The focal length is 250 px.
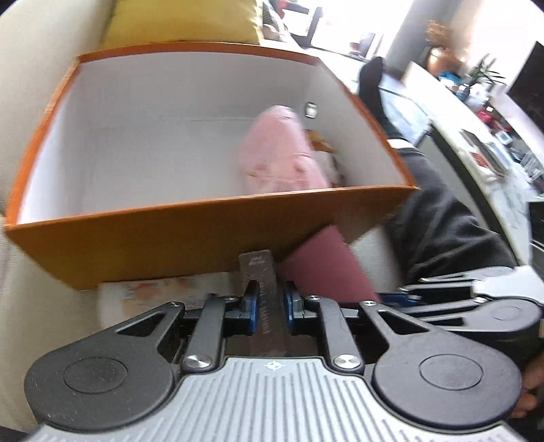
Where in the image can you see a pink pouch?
[279, 153]

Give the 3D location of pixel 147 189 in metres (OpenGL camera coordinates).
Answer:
(-0.134, 0.042, -0.235)

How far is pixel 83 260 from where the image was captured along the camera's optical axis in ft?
0.385

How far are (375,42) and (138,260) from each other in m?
3.177

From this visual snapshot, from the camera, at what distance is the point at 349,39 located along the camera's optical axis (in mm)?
2488

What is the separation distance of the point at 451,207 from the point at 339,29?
3.420 meters

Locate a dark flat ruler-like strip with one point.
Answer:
(257, 268)

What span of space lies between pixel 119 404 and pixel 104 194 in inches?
9.49

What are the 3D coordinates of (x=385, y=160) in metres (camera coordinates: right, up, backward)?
(0.100, 0.066, -0.217)

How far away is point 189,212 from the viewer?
0.362ft

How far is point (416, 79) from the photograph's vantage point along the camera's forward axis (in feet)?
6.442

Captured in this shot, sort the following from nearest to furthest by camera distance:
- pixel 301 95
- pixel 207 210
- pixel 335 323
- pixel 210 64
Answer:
pixel 335 323 → pixel 207 210 → pixel 210 64 → pixel 301 95

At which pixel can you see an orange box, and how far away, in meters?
[169, 231], 0.119 meters

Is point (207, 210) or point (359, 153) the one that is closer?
point (207, 210)

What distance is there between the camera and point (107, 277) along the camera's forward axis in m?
0.148

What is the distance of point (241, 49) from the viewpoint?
21.7 cm

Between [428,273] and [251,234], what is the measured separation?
8.06 inches

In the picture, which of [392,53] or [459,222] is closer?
[459,222]

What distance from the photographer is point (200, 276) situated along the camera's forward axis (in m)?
0.185

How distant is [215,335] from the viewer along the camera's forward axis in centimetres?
7.4

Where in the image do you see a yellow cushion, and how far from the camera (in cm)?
(180,24), 44.0 cm
